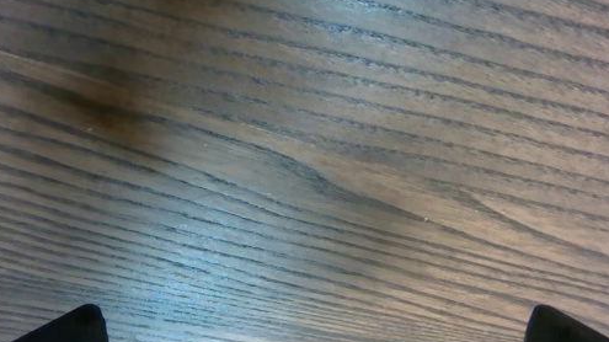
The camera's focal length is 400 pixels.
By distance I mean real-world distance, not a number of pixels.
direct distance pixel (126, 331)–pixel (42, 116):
8 cm
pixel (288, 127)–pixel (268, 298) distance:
7 cm
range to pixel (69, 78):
11 cm
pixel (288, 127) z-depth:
13 cm
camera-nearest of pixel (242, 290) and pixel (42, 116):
pixel (42, 116)
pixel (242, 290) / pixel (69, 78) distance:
9 cm
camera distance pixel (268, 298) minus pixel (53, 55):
4 cm
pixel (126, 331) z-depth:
15 cm
